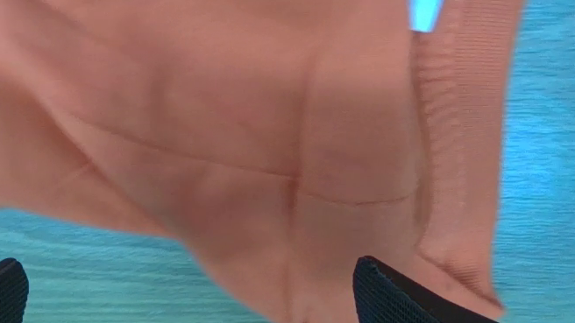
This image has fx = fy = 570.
depth of the orange t-shirt @ (106, 50) (m): 0.18
the surface at (500, 3) depth (m): 0.17
the orange t-shirt @ (106, 50)–the surface at (467, 94) distance (m): 0.11
camera range to the surface at (383, 270) (m): 0.13
camera range to the surface at (467, 94) (m): 0.18
direct distance the surface at (31, 38)–the surface at (26, 200) (m): 0.06
the surface at (310, 294) range from camera (m): 0.19
viewer distance to the surface at (26, 200) (m): 0.19
